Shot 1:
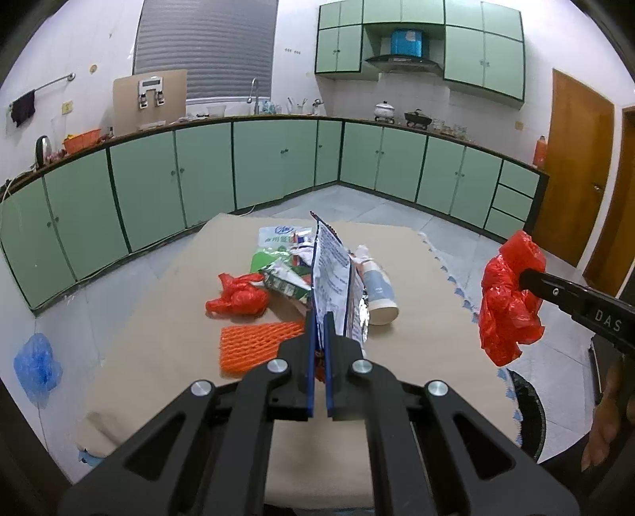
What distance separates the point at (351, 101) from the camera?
Approx. 2.65 m.
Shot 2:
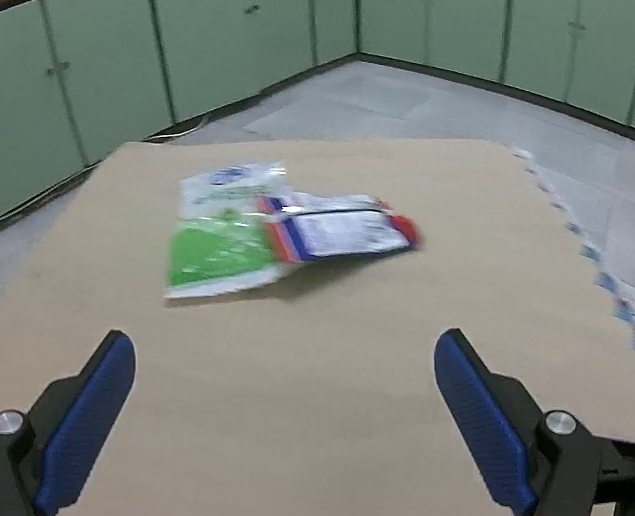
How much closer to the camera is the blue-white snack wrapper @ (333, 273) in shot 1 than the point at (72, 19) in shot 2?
0.99 m.
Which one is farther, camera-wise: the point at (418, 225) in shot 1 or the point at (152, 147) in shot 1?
The point at (418, 225) in shot 1.
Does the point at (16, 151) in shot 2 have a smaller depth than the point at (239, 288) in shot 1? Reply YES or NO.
NO.
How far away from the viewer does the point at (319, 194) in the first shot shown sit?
Approx. 2.43 m.
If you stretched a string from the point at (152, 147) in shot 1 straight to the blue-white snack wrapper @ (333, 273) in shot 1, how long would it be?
Approx. 1.52 m.
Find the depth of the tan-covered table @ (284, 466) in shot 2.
Approx. 0.23 m.
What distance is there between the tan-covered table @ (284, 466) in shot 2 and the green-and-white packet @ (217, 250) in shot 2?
Approx. 0.20 m.
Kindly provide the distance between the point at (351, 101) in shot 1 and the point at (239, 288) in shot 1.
Approx. 3.17 m.
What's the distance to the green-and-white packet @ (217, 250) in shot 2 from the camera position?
Approx. 0.36 m.
